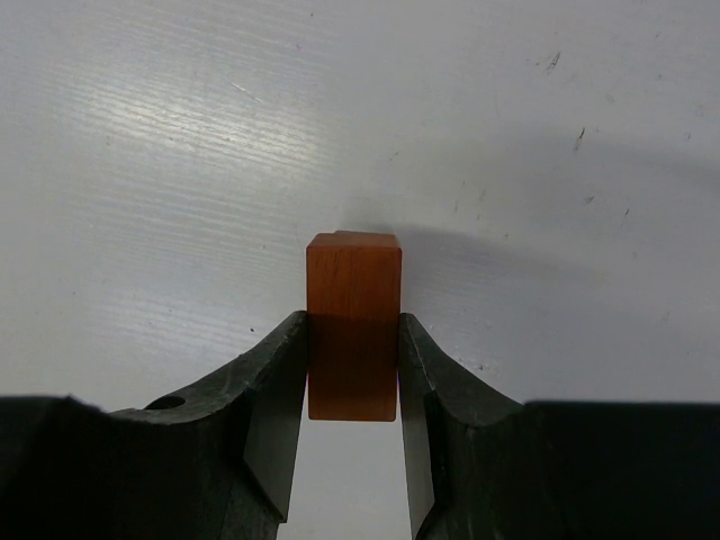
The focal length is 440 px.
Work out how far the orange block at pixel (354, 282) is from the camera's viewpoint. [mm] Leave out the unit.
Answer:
139
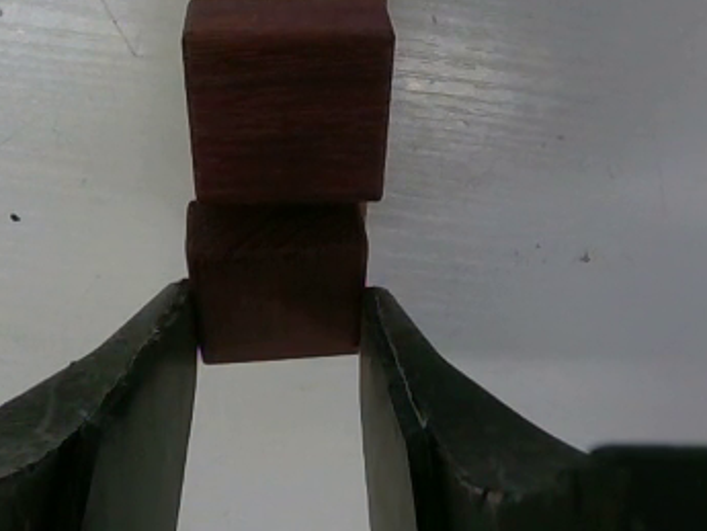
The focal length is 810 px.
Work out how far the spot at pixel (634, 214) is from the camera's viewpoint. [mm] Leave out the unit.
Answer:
173
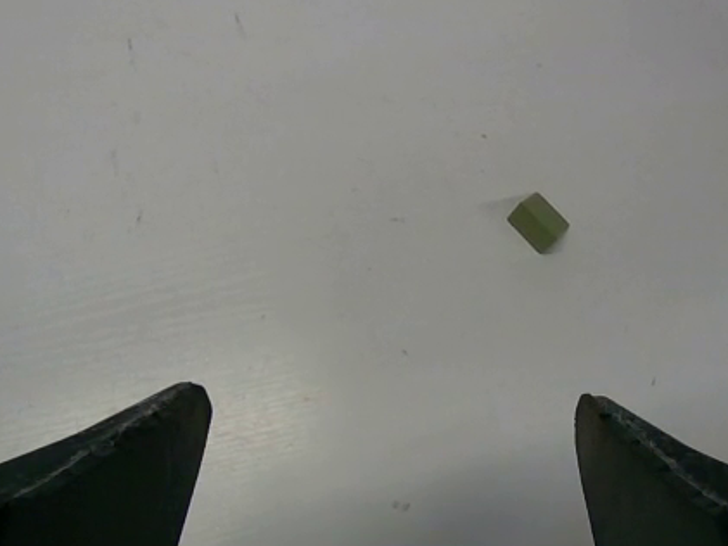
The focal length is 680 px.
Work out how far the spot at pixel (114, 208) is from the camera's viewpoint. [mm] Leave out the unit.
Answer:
384
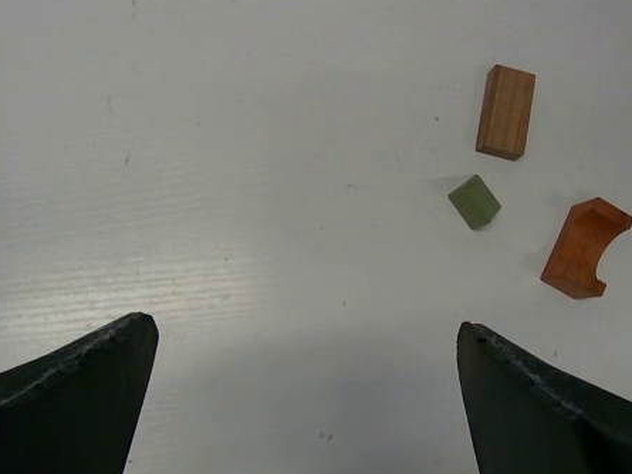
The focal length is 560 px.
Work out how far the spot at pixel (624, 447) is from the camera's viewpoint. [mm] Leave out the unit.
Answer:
65
